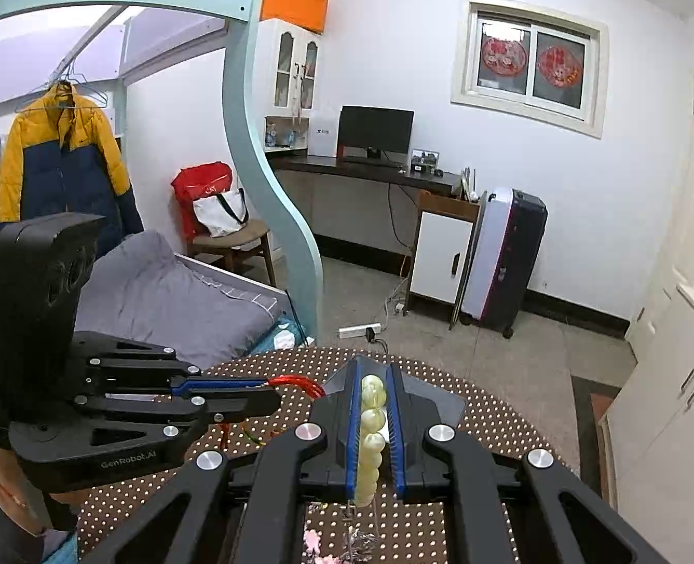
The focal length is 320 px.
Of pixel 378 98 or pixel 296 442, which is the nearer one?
pixel 296 442

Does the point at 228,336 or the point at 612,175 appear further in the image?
the point at 612,175

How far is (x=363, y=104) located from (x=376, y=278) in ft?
4.074

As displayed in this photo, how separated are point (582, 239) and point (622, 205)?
1.267 ft

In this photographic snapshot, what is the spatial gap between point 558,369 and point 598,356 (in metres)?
0.424

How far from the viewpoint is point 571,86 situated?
4.609 feet

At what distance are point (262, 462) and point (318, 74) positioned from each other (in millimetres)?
2530

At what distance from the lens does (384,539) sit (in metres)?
0.223

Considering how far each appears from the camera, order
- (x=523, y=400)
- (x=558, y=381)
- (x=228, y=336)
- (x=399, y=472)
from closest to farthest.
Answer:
(x=399, y=472) < (x=228, y=336) < (x=523, y=400) < (x=558, y=381)

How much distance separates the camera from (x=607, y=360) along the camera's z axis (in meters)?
1.470

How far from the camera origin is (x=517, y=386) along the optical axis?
1320mm

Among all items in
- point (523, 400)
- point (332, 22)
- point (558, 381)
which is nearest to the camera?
point (523, 400)

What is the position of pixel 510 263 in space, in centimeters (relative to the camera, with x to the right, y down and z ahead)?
(83.5, -9.9, 150.1)

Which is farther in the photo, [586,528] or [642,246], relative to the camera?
[642,246]

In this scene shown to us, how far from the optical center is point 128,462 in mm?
83

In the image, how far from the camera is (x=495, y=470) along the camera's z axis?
66 millimetres

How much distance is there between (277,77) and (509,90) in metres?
1.497

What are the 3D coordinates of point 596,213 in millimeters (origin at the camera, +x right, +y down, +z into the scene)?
(1593, -464, 1586)

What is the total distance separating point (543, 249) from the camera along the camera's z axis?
1853 millimetres

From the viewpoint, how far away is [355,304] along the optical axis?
1.912 m

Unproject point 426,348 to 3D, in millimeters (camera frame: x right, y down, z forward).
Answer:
(402, 338, 1569)

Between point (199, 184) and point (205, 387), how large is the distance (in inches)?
68.60

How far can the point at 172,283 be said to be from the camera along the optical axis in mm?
969
